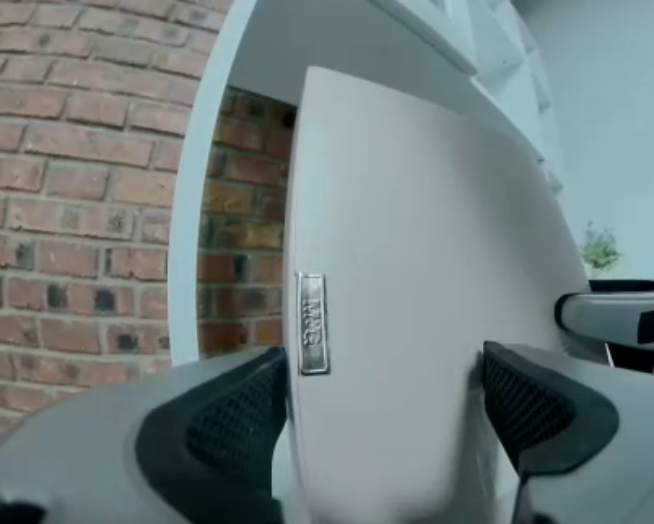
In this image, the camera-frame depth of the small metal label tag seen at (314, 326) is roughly 78 mm.
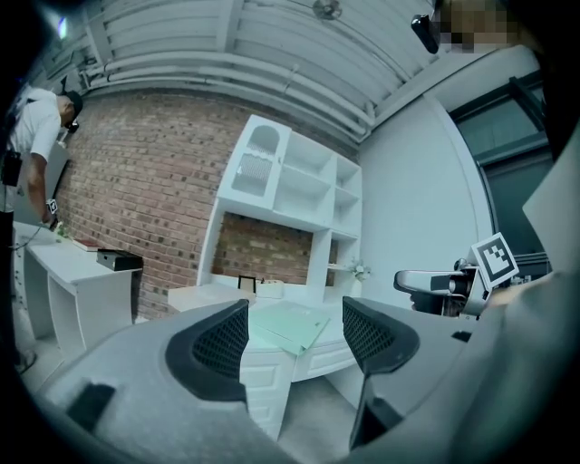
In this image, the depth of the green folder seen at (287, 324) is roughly 422 mm.
